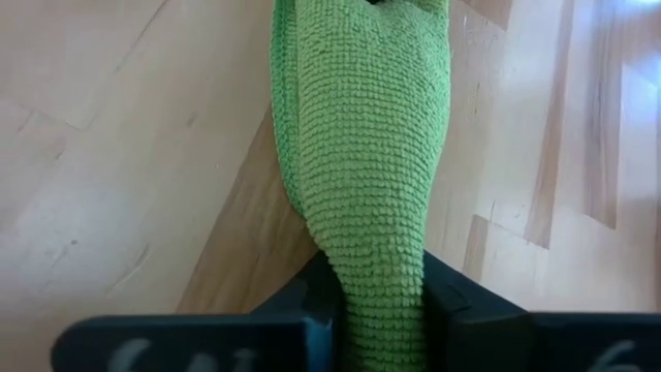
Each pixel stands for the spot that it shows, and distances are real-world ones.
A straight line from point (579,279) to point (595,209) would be 3.2 cm long.
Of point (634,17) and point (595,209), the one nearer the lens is point (595,209).
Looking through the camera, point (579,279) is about 13.0 cm away.
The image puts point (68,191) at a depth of 7.7 cm.
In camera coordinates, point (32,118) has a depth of 7.7 cm.
